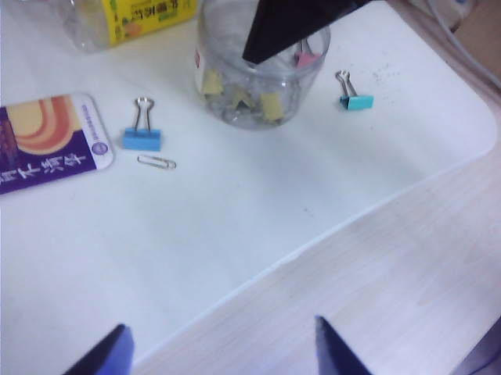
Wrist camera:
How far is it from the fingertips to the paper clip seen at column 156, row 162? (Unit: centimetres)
about 19.0 centimeters
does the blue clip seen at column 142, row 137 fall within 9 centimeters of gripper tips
nope
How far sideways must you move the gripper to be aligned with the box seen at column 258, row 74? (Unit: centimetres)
0.8 centimeters to the right
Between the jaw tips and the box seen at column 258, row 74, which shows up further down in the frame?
the jaw tips
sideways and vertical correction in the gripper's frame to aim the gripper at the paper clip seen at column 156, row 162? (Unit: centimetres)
6.7 centimeters to the left, 3.2 centimeters down
